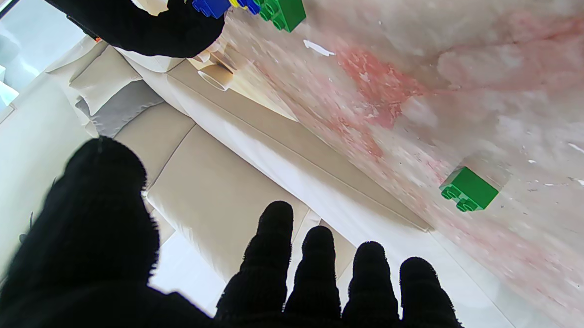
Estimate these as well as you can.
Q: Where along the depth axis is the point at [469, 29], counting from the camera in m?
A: roughly 0.119 metres
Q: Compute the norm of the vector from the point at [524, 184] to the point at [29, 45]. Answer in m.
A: roughly 2.476 metres
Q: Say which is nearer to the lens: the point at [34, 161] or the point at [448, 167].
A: the point at [448, 167]
